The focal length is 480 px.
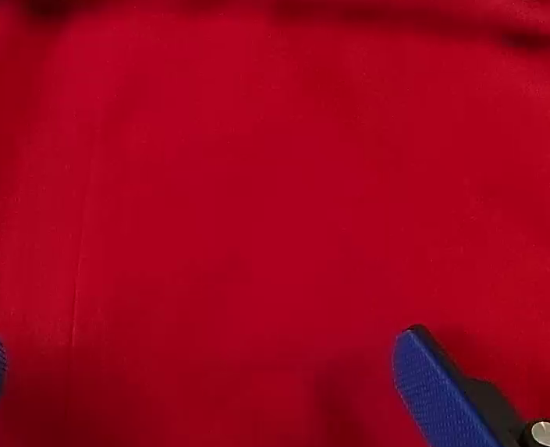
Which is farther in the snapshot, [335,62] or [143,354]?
[335,62]

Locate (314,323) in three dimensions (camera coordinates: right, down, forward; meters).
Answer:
(0.011, 0.027, 0.131)

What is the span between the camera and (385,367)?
12.9 cm

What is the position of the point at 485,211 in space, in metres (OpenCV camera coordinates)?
(0.084, -0.004, 0.178)

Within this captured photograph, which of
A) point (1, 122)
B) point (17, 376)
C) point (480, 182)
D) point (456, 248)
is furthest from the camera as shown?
point (480, 182)

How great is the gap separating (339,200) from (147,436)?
0.09 meters

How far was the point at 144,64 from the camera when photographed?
15.7 centimetres

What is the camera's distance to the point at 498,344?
14.2 centimetres

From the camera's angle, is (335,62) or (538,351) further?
(335,62)

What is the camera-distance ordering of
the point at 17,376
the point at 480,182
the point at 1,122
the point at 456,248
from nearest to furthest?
the point at 17,376 → the point at 1,122 → the point at 456,248 → the point at 480,182

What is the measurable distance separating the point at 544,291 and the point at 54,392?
169 mm

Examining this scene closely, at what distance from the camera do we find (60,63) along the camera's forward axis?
0.494 feet

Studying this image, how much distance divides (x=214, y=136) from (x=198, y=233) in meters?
0.04

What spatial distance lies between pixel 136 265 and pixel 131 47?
0.270 feet

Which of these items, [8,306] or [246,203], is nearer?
[8,306]

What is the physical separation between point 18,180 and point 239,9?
0.384 feet

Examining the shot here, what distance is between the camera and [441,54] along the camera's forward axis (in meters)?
0.22

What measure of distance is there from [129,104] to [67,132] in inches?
0.86

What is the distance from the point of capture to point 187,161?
143mm

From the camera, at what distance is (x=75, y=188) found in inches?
5.27

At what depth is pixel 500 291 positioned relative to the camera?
0.15m

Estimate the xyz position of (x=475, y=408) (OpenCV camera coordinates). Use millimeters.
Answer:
(39, 35, 81)

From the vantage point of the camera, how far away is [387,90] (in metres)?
0.20
